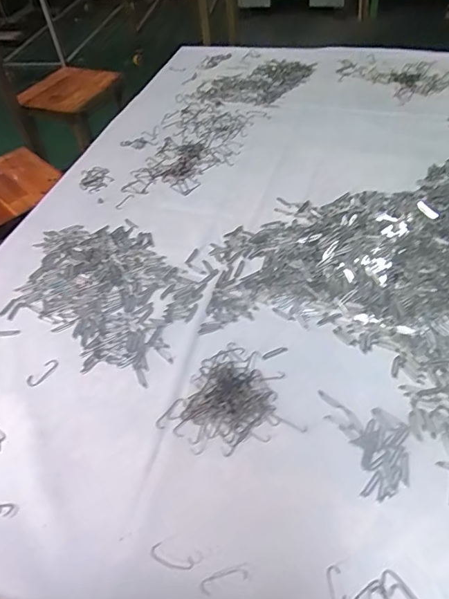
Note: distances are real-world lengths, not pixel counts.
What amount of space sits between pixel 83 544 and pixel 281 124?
78.4 centimetres

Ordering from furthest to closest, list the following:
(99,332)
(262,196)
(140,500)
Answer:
(262,196)
(99,332)
(140,500)

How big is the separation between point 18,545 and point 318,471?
30.0 centimetres

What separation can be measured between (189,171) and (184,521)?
1.943 ft

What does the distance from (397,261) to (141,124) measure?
23.95 inches

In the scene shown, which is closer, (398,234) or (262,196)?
(398,234)

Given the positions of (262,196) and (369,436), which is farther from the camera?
(262,196)

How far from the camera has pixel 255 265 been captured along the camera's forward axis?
635 millimetres

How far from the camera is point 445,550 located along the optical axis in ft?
1.282

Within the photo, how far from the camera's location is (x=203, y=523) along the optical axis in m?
0.423

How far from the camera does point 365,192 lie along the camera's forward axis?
0.717 meters

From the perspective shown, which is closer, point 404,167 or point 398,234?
point 398,234

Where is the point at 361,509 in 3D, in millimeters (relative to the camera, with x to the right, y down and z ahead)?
(130, 199, 419)

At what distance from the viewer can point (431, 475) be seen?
0.433 m

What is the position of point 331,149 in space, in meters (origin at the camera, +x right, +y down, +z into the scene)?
(0.194, -0.274, 0.807)

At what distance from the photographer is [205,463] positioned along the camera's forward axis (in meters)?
0.462

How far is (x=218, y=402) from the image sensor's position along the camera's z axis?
1.624 ft

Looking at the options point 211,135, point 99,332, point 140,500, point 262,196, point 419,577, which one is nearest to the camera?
point 419,577

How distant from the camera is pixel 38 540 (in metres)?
0.425

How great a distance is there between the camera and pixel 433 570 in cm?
38.2

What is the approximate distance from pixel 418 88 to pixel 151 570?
998 millimetres

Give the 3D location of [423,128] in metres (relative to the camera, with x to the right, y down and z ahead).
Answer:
(0.372, -0.319, 0.828)

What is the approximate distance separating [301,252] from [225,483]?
329mm
